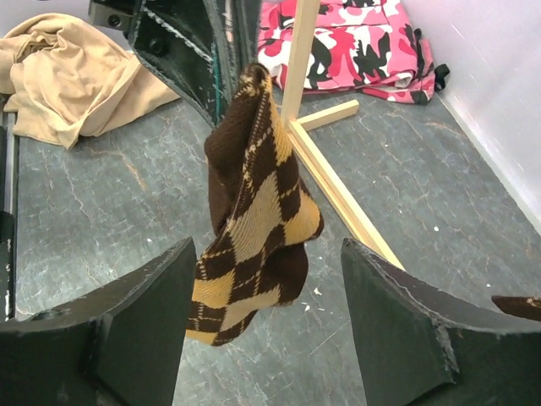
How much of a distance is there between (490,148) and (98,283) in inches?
24.80

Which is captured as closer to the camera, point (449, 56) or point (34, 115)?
point (34, 115)

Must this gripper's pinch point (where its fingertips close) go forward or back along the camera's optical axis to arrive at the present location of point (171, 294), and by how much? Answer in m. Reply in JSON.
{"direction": "back", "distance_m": 0.038}

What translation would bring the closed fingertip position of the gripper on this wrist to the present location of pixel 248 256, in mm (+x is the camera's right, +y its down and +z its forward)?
(-10, 9, 32)

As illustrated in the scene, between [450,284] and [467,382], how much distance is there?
1.567ft

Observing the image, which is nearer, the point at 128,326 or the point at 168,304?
the point at 128,326

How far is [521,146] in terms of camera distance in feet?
1.849

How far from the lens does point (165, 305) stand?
10.6 centimetres

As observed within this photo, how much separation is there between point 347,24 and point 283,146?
626 mm

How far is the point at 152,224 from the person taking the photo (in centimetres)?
49.2

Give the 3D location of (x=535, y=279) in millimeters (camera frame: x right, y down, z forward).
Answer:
(363, 105, 494)

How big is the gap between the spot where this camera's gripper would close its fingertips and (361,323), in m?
0.049

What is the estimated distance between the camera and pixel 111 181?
52.1cm

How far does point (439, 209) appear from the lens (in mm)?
541

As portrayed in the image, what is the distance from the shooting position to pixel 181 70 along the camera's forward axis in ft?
0.613

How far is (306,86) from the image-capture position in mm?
611

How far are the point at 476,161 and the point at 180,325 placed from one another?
0.607 meters

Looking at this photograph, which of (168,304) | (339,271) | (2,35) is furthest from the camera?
(2,35)

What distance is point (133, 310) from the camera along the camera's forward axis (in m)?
0.083

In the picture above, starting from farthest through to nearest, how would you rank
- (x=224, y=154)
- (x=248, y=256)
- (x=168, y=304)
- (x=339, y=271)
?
(x=339, y=271) → (x=248, y=256) → (x=224, y=154) → (x=168, y=304)

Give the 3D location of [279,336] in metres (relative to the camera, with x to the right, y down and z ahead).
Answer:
(0.011, 0.157, 0.430)

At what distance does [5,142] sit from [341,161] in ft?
1.659

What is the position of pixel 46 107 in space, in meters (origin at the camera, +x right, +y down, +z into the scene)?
(-0.323, -0.137, 0.524)

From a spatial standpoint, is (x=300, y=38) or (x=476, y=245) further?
(x=476, y=245)

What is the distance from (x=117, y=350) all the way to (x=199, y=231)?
1.387 feet

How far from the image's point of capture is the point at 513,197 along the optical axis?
0.563 metres

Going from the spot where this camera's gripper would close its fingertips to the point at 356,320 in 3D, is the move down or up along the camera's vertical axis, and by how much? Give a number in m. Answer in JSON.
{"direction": "down", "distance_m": 0.023}
